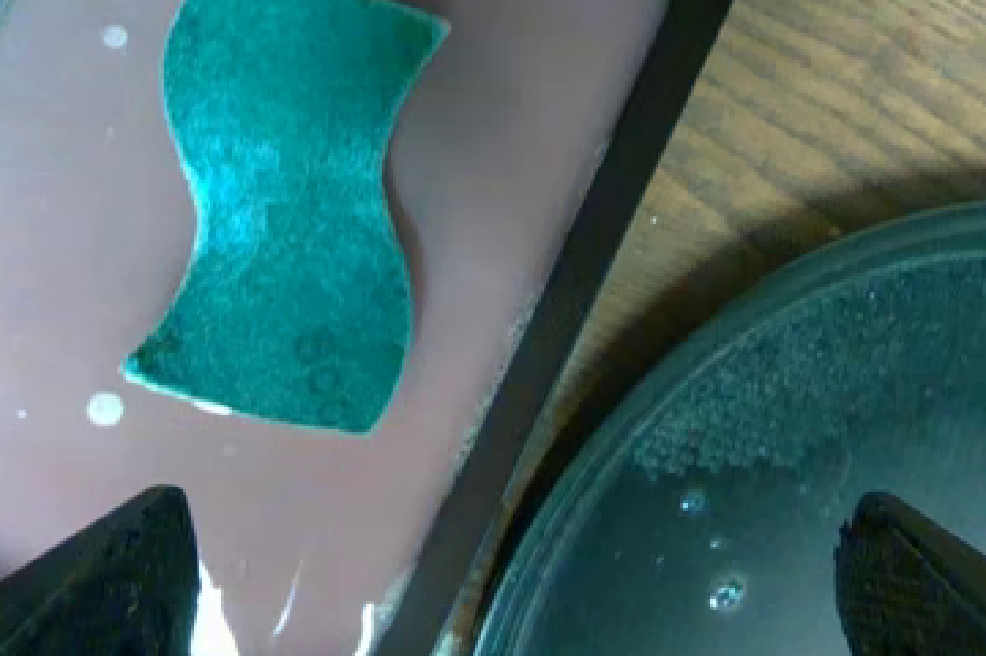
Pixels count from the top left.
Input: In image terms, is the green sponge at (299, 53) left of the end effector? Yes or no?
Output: Yes
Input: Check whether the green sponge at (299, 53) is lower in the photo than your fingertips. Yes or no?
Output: No
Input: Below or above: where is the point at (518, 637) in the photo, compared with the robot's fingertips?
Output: Below
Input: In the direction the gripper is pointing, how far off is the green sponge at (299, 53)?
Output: 5.9 inches
